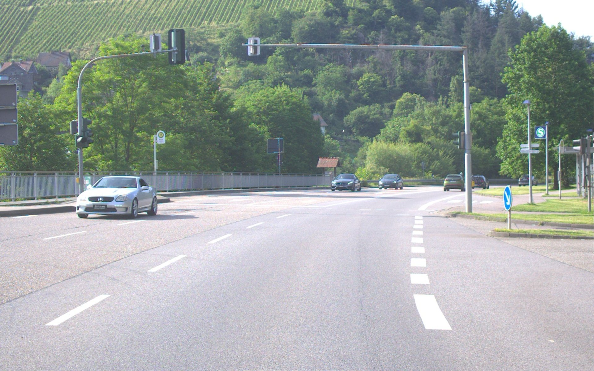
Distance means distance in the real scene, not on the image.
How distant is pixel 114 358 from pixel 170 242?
1331 centimetres

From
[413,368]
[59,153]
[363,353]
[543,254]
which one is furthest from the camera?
[59,153]

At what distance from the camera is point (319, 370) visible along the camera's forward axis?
8285mm

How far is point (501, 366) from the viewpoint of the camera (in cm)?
852

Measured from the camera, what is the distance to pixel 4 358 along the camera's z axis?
27.6 feet

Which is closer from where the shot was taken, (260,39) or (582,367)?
(582,367)

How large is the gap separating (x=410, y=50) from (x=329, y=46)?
9.55ft

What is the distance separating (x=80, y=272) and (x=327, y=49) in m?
23.9

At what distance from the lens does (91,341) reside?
943 centimetres

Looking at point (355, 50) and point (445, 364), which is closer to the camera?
point (445, 364)

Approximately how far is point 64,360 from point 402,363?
2695 millimetres

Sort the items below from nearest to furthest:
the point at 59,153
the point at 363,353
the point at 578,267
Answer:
the point at 363,353 → the point at 578,267 → the point at 59,153

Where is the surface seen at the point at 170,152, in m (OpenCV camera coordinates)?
(-7.72, -1.81, 65.45)

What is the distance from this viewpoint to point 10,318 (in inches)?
422

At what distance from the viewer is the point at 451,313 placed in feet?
38.8

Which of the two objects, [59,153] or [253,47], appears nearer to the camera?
[253,47]

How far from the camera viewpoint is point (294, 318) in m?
11.1

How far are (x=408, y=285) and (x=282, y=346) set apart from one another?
569cm

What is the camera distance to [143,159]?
224 feet

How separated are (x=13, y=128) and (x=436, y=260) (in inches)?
1018

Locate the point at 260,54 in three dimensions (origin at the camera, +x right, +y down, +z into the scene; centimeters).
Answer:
(-125, -459, 3848)

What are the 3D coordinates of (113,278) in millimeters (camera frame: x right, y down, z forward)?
(-2510, 1330, 14664)

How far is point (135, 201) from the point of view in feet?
104
